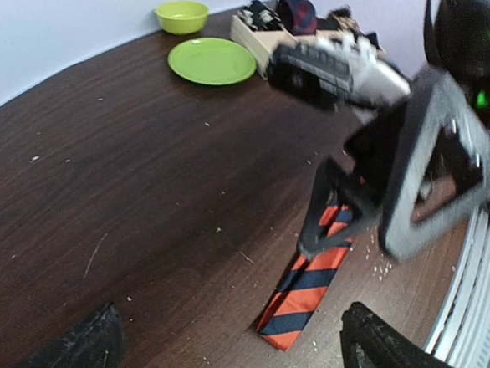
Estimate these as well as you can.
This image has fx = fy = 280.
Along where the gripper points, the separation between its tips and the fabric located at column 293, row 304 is 0.11 m.
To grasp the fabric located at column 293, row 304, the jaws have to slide right.
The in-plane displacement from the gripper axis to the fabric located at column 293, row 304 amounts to 0.06 m to the right and 0.13 m down.
